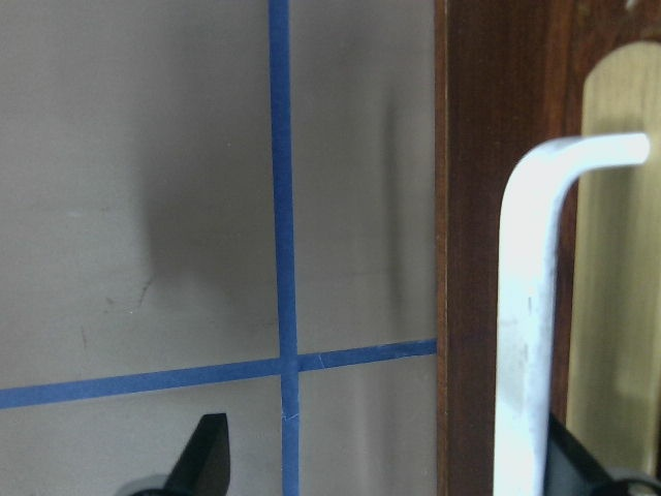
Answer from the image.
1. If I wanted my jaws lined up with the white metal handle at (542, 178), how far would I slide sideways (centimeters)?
Right 4.2 cm.
